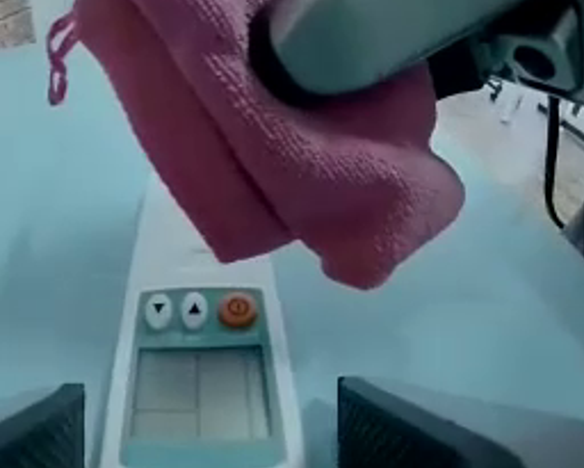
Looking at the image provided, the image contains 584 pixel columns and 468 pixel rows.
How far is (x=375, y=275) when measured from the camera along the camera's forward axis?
0.108 metres

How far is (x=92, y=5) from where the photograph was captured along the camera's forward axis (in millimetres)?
68

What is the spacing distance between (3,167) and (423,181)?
0.255 m

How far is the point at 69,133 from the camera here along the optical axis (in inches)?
8.88

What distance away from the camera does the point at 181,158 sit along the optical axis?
0.281 feet

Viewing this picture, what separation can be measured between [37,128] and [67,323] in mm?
205

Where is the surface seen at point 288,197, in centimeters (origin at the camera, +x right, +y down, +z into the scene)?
(-0.1, -1.0, 9.2)

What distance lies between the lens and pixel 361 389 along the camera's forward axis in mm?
67

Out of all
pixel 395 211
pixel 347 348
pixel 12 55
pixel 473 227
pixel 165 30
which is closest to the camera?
pixel 165 30

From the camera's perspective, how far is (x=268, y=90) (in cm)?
8.1

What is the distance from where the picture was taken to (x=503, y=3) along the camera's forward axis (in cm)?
7.9

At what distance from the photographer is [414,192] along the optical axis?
106 millimetres

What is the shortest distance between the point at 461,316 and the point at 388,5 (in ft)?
0.432

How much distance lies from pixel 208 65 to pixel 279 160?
29 millimetres

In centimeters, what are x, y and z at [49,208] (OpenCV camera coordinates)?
(-13.6, -1.3, 16.3)

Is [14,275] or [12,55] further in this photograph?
[12,55]

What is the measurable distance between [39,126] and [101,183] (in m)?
0.120

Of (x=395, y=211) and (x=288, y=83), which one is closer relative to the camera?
(x=288, y=83)

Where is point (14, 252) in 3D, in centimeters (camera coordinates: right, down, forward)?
(-13.6, 1.1, 13.6)

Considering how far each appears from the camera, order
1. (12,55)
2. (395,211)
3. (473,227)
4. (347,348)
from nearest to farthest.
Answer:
(395,211) → (347,348) → (473,227) → (12,55)

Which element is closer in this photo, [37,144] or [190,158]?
[190,158]

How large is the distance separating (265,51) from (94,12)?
46mm

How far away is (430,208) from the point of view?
11.1cm
